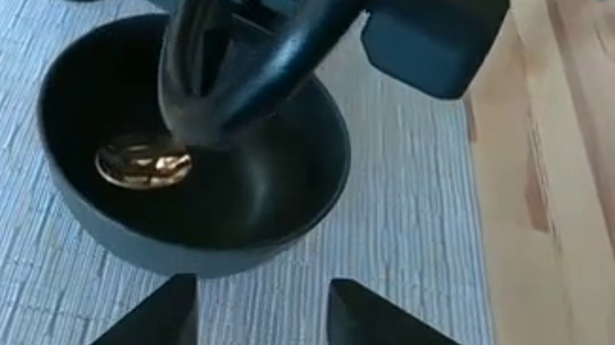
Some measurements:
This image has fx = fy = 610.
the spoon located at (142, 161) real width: 3 cm
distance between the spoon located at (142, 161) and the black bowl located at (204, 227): 5 cm
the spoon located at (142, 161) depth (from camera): 35 cm
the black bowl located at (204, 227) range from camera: 34 cm
